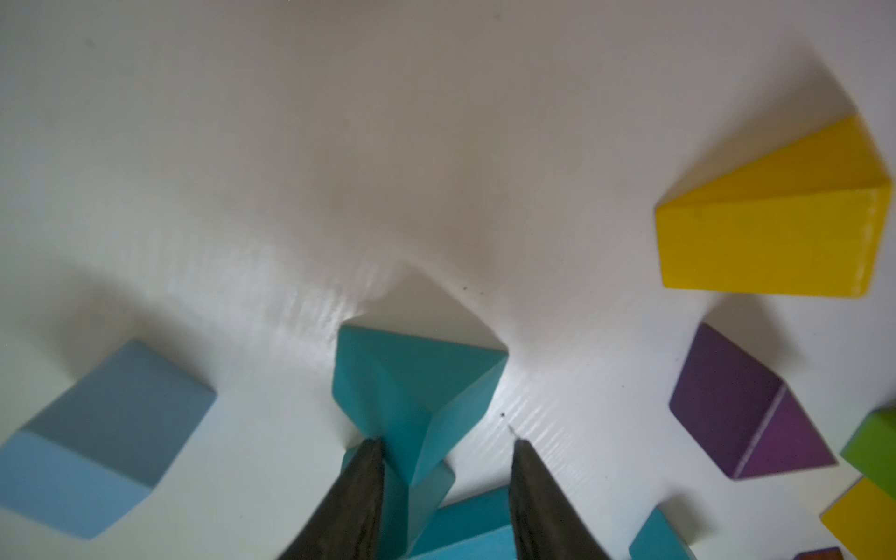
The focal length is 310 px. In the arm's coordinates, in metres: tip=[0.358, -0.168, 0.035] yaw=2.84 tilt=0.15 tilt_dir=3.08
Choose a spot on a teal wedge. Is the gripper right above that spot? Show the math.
Teal wedge: pixel (411, 378)
Where the gripper would land: (447, 455)
Gap right in the image ≈ -0.010 m
Gap up in the image ≈ 0.024 m
Image right, in the arm's axes = (cos(yaw), sin(yaw)) = (cos(2.84), sin(2.84)) = (-0.955, 0.297)
Image up, in the arm's axes = (-sin(yaw), cos(yaw)) = (-0.297, -0.955)
Move = gap right · image right + gap up · image up = -0.010 · (-0.955, 0.297) + 0.024 · (-0.297, -0.955) = (0.002, -0.026) m
New position = tip + move = (0.358, -0.168) + (0.002, -0.026) = (0.360, -0.194) m
Length of the move = √(0.002² + (-0.026)²) = 0.026 m
Lined up (within 0.02 m)? 0.026 ≥ 0.02, so no
